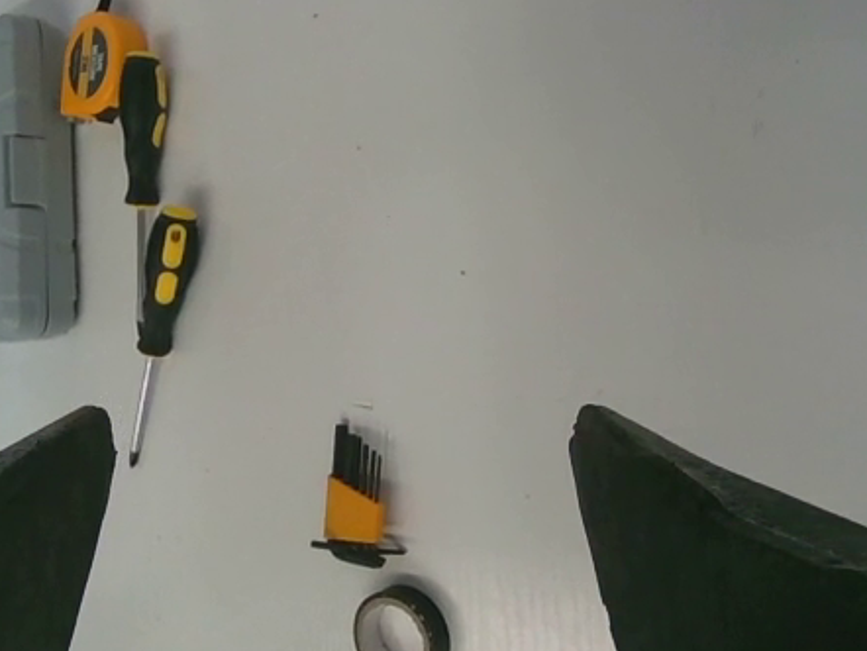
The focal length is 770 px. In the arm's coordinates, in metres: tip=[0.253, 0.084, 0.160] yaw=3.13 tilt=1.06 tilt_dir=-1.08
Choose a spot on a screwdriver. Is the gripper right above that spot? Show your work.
Screwdriver: at (171, 259)
Spot straight below the gripper: (629, 371)
Error right in the picture ≈ -0.228 m
Error up in the picture ≈ 0.047 m
Picture right, in the arm's axes = (cos(yaw), sin(yaw)) = (cos(3.13), sin(3.13)) = (-1.000, 0.012)
Picture up, in the arm's axes = (-sin(yaw), cos(yaw)) = (-0.012, -1.000)
Move = error right × picture right + error up × picture up = -0.228 × (-1.000, 0.012) + 0.047 × (-0.012, -1.000) = (0.227, -0.050) m
Target = tip + move = (0.253, 0.084) + (0.227, -0.050) = (0.480, 0.034) m
Length of the move = √(0.227² + (-0.050)²) = 0.232 m
Lined up (within 0.02 m)? 0.232 ≥ 0.02, so no
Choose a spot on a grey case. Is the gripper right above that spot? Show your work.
Grey case: at (0, 138)
Spot straight below the gripper: (629, 371)
Error right in the picture ≈ -0.353 m
Error up in the picture ≈ 0.124 m
Picture right, in the arm's axes = (cos(yaw), sin(yaw)) = (cos(3.13), sin(3.13)) = (-1.000, 0.012)
Picture up, in the arm's axes = (-sin(yaw), cos(yaw)) = (-0.012, -1.000)
Move = error right × picture right + error up × picture up = -0.353 × (-1.000, 0.012) + 0.124 × (-0.012, -1.000) = (0.352, -0.128) m
Target = tip + move = (0.253, 0.084) + (0.352, -0.128) = (0.605, -0.044) m
Length of the move = √(0.352² + (-0.128)²) = 0.375 m
Lined up (within 0.02 m)? 0.375 ≥ 0.02, so no
